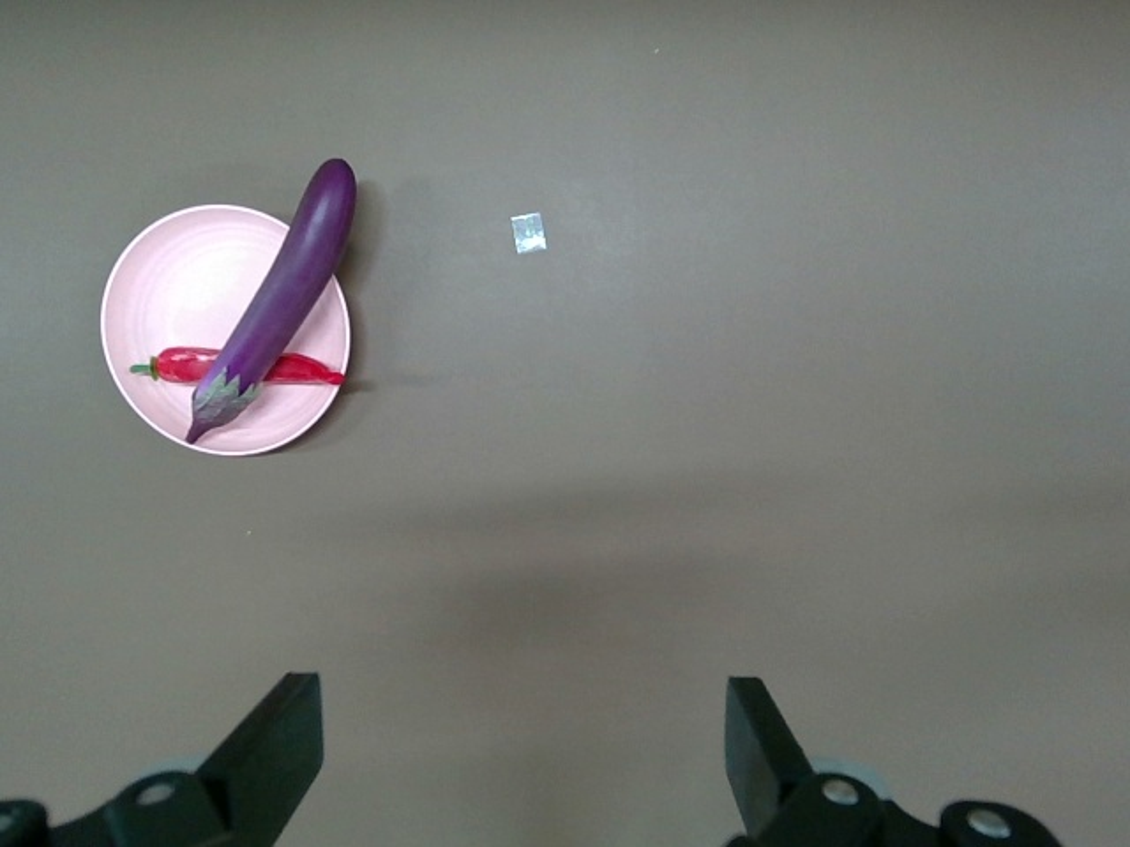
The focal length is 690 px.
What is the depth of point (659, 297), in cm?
56.0
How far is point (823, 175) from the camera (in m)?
0.547
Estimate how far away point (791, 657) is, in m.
0.600
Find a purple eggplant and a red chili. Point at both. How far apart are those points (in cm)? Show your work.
Purple eggplant: pixel (311, 247), depth: about 50.0 cm
Red chili: pixel (179, 362), depth: about 53.5 cm
Offset across the image: about 14.3 cm
Depth offset = 53.5 - 50.0 = 3.5 cm
Distance = sqrt(offset across the image^2 + depth offset^2) = sqrt(14.3^2 + 3.5^2) = 14.7 cm
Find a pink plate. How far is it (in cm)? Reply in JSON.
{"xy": [186, 277], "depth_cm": 55.2}
